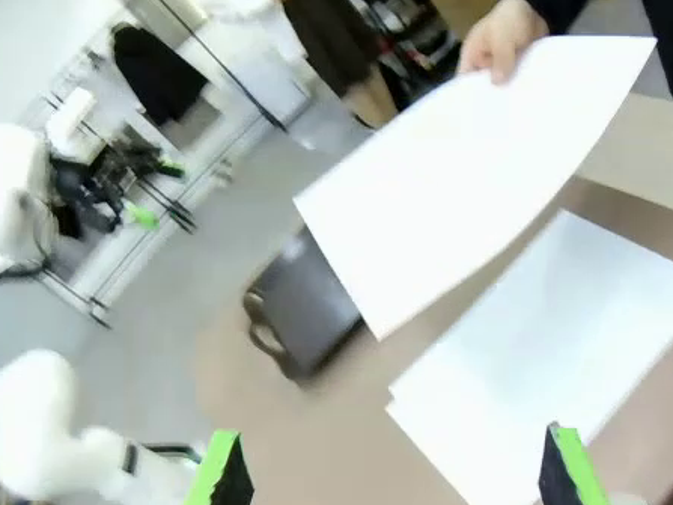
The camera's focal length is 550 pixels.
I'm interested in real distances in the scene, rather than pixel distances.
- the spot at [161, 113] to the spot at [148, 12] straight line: 0.9 meters.
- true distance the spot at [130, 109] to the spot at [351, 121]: 1.9 meters.
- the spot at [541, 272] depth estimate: 0.6 meters.
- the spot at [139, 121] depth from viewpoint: 4.1 meters.
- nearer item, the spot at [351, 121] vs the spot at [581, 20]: The spot at [581, 20].
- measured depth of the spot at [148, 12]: 3.9 meters.
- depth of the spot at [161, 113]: 3.9 meters.
